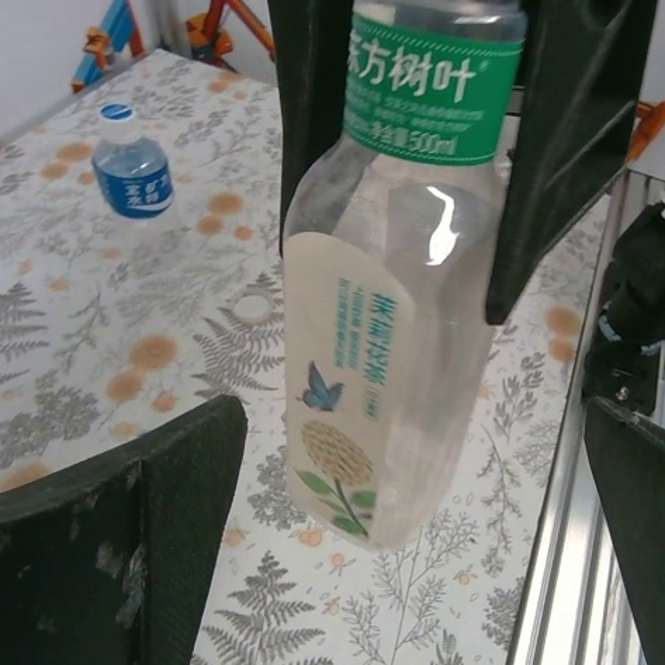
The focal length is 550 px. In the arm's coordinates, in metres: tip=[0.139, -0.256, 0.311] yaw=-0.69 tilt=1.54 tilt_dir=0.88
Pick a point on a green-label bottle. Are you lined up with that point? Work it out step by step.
Green-label bottle: at (387, 353)
Spot straight below the gripper: (402, 463)
Offset right in the picture ≈ -0.008 m
Offset up in the picture ≈ 0.011 m
Picture right, in the arm's axes = (cos(yaw), sin(yaw)) = (cos(-0.69), sin(-0.69)) = (0.771, -0.637)
Picture up, in the arm's axes = (-sin(yaw), cos(yaw)) = (0.637, 0.771)
Move = offset right · picture right + offset up · picture up = -0.008 · (0.771, -0.637) + 0.011 · (0.637, 0.771) = (0.001, 0.014) m
New position = tip + move = (0.139, -0.256) + (0.001, 0.014) = (0.140, -0.242) m
Length of the move = √(0.001² + 0.014²) = 0.014 m
Lined up (within 0.02 m)? 0.014 < 0.02, so yes
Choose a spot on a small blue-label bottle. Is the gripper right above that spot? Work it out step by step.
Small blue-label bottle: at (134, 168)
Spot straight below the gripper: (402, 463)
Offset right in the picture ≈ -0.226 m
Offset up in the picture ≈ 0.329 m
Picture right, in the arm's axes = (cos(yaw), sin(yaw)) = (cos(-0.69), sin(-0.69)) = (0.771, -0.637)
Picture up, in the arm's axes = (-sin(yaw), cos(yaw)) = (0.637, 0.771)
Move = offset right · picture right + offset up · picture up = -0.226 · (0.771, -0.637) + 0.329 · (0.637, 0.771) = (0.035, 0.398) m
New position = tip + move = (0.139, -0.256) + (0.035, 0.398) = (0.174, 0.142) m
Length of the move = √(0.035² + 0.398²) = 0.400 m
Lined up (within 0.02 m)? 0.400 ≥ 0.02, so no
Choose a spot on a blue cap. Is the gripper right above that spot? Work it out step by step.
Blue cap: at (115, 111)
Spot straight below the gripper: (402, 463)
Offset right in the picture ≈ -0.237 m
Offset up in the picture ≈ 0.348 m
Picture right, in the arm's axes = (cos(yaw), sin(yaw)) = (cos(-0.69), sin(-0.69)) = (0.771, -0.637)
Picture up, in the arm's axes = (-sin(yaw), cos(yaw)) = (0.637, 0.771)
Move = offset right · picture right + offset up · picture up = -0.237 · (0.771, -0.637) + 0.348 · (0.637, 0.771) = (0.039, 0.419) m
New position = tip + move = (0.139, -0.256) + (0.039, 0.419) = (0.178, 0.163) m
Length of the move = √(0.039² + 0.419²) = 0.421 m
Lined up (within 0.02 m)? 0.421 ≥ 0.02, so no
